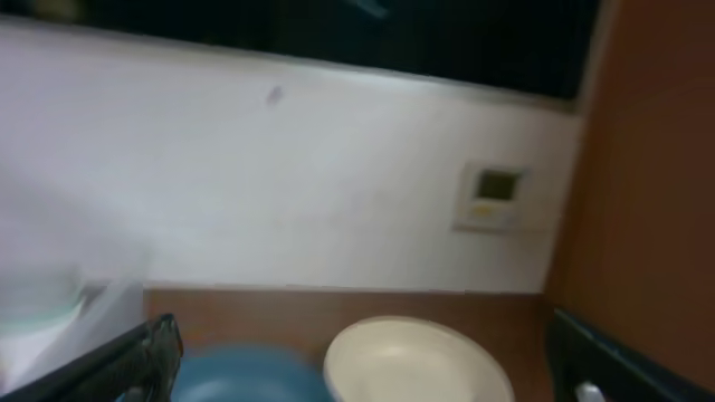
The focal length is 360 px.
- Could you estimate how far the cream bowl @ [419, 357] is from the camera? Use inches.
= 18.8
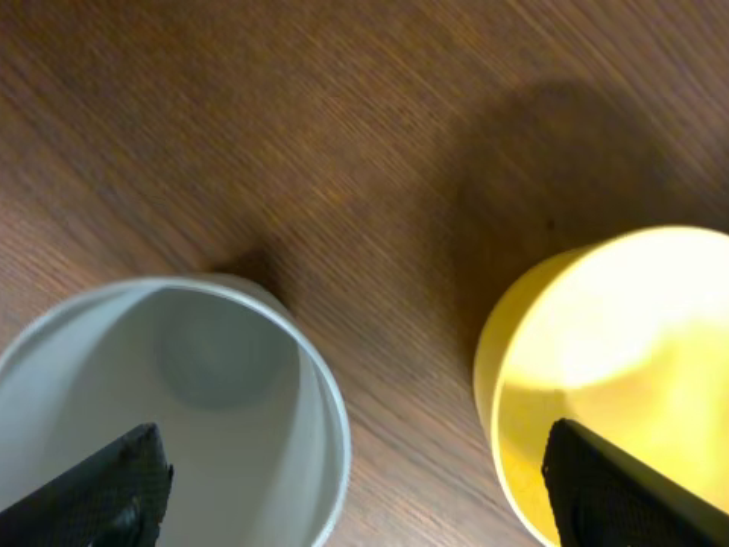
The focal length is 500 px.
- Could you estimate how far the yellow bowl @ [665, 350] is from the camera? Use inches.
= 8.2
